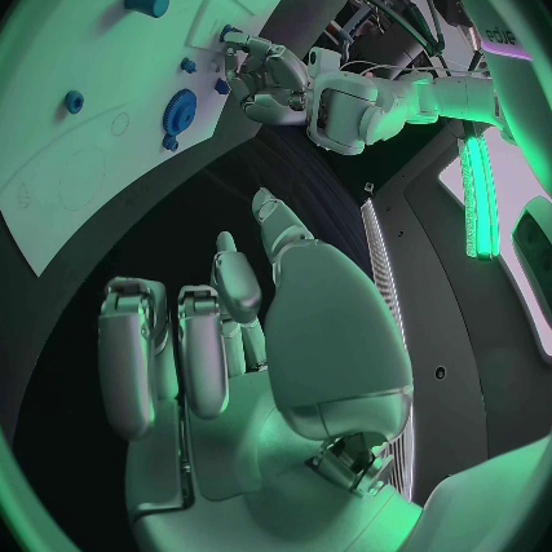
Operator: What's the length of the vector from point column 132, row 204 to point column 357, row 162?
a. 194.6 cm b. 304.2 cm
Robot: b.
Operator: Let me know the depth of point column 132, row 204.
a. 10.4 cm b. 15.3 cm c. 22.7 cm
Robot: c.
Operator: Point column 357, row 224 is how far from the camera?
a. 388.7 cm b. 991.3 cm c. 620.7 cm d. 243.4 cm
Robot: d.
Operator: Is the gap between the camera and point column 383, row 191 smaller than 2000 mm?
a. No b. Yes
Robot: a.
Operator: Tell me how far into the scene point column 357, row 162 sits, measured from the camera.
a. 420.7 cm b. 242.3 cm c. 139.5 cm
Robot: b.
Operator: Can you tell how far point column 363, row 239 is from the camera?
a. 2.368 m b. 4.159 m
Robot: a.
